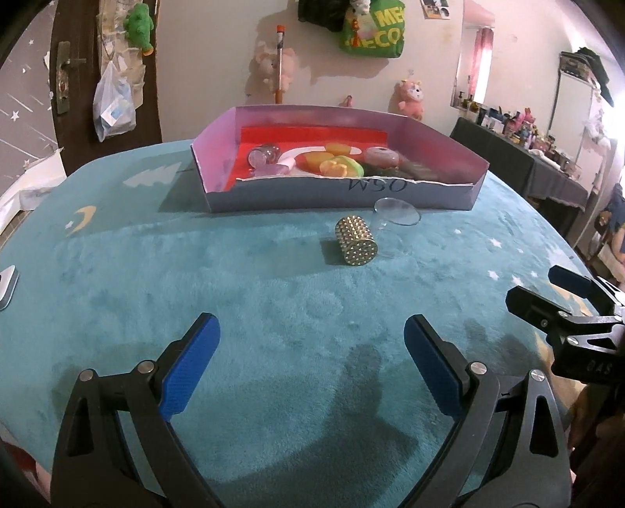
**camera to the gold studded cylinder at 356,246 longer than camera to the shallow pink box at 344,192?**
no

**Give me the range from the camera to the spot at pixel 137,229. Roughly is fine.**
0.19 m

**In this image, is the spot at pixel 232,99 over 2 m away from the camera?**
no

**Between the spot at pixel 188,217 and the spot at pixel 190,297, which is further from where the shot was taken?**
the spot at pixel 188,217

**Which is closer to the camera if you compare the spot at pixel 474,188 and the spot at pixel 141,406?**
the spot at pixel 141,406

